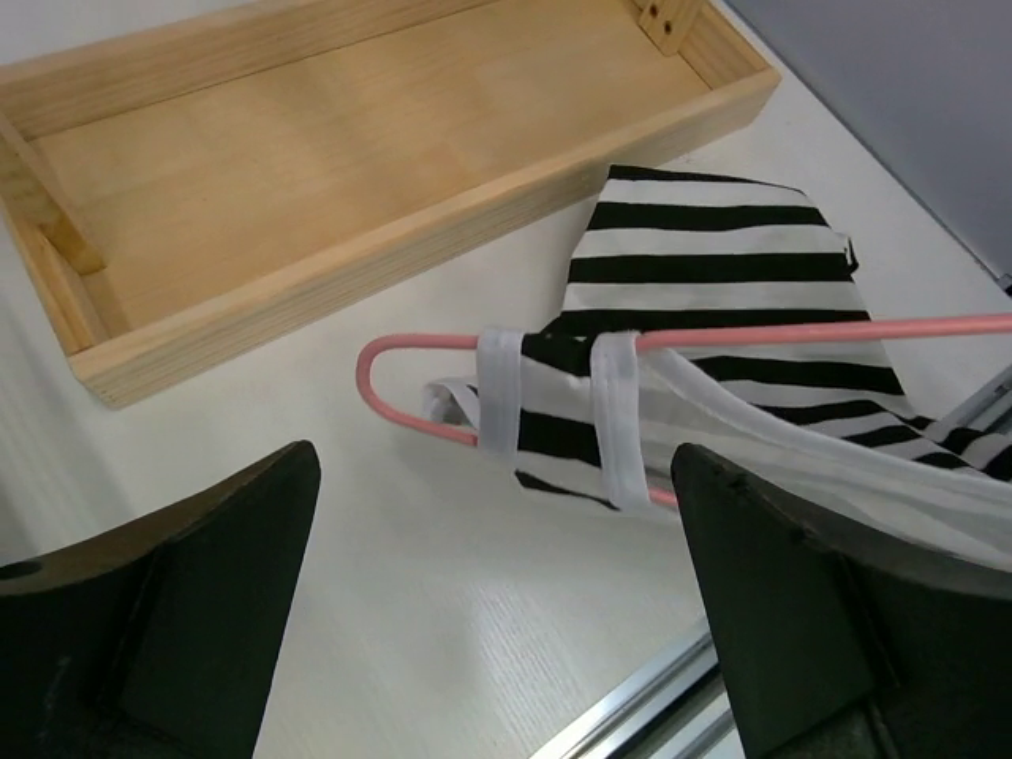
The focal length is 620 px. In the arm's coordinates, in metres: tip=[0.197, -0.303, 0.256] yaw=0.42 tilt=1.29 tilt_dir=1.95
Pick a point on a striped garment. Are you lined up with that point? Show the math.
Striped garment: at (680, 252)
Where the gripper would land if lowered vertically: (437, 582)
Error right in the image ≈ 0.167 m
Error up in the image ≈ 0.241 m
Image right, in the arm's axes = (cos(yaw), sin(yaw)) = (cos(0.42), sin(0.42)) = (0.913, 0.408)
Image up, in the arm's axes = (-sin(yaw), cos(yaw)) = (-0.408, 0.913)
Move = error right × image right + error up × image up = 0.167 × (0.913, 0.408) + 0.241 × (-0.408, 0.913) = (0.054, 0.288) m
Target = tip + move = (0.197, -0.303) + (0.054, 0.288) = (0.251, -0.015) m
Distance to move = √(0.054² + 0.288²) = 0.293 m
Lined up (within 0.02 m)? 0.293 ≥ 0.02, so no
